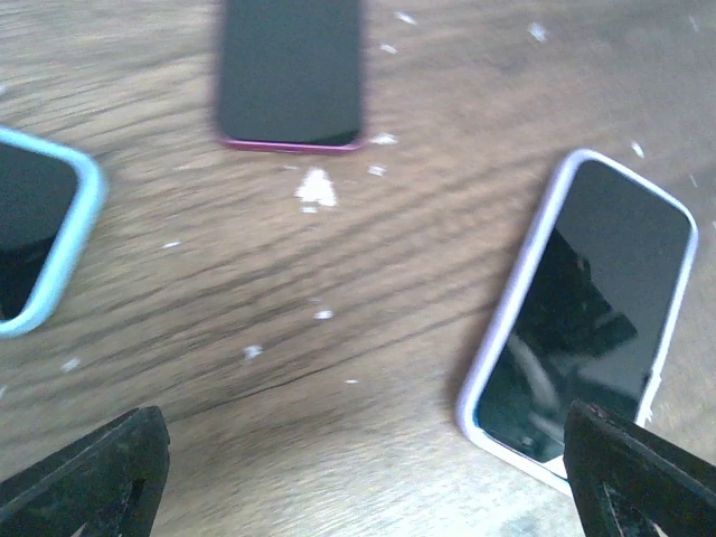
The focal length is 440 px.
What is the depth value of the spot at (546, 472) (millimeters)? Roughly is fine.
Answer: 178 millimeters or so.
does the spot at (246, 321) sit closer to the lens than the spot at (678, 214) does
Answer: yes
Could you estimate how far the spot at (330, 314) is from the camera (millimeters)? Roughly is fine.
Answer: It's about 189 millimeters away.
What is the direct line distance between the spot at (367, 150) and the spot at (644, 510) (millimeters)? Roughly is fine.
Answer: Best guess: 177 millimeters.
